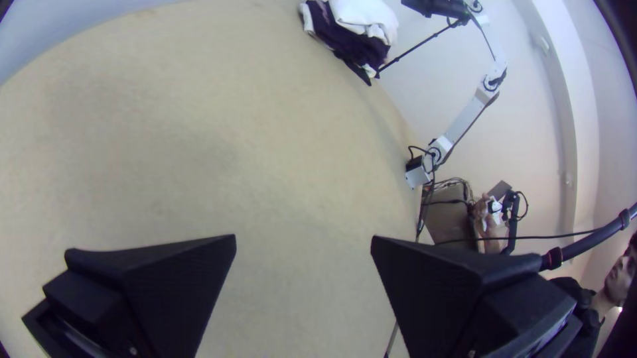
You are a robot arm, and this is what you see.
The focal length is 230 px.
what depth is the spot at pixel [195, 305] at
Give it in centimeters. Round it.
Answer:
I'd estimate 7 centimeters.
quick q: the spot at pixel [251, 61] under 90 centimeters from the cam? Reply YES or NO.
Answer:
YES.
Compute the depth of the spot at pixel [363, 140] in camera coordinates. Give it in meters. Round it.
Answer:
0.51 meters.
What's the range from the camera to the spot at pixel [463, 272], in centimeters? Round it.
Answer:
Estimated at 5 centimeters.
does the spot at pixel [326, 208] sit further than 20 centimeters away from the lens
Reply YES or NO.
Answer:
YES.
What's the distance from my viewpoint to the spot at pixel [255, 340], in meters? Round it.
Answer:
Roughly 0.21 meters.
